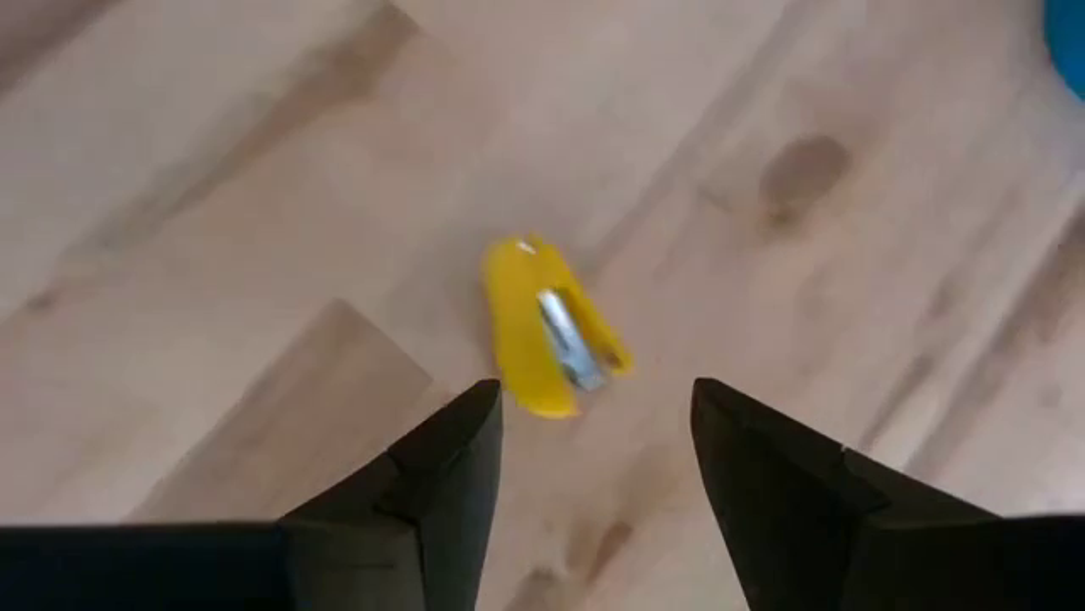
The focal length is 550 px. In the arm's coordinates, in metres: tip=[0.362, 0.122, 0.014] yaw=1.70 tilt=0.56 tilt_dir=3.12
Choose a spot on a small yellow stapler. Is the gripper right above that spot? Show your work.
Small yellow stapler: at (546, 350)
Going straight down, the gripper lands at: (588, 401)
Offset right in the image ≈ -0.011 m
Offset up in the image ≈ 0.010 m
Image right, in the arm's axes = (cos(yaw), sin(yaw)) = (cos(1.70), sin(1.70)) = (-0.129, 0.992)
Image up, in the arm's axes = (-sin(yaw), cos(yaw)) = (-0.992, -0.129)
Move = offset right × image right + offset up × image up = -0.011 × (-0.129, 0.992) + 0.010 × (-0.992, -0.129) = (-0.009, -0.012) m
Target = tip + move = (0.362, 0.122) + (-0.009, -0.012) = (0.353, 0.110) m
Length of the move = √((-0.009)² + (-0.012)²) = 0.015 m
Lined up (within 0.02 m)? 0.015 < 0.02, so yes
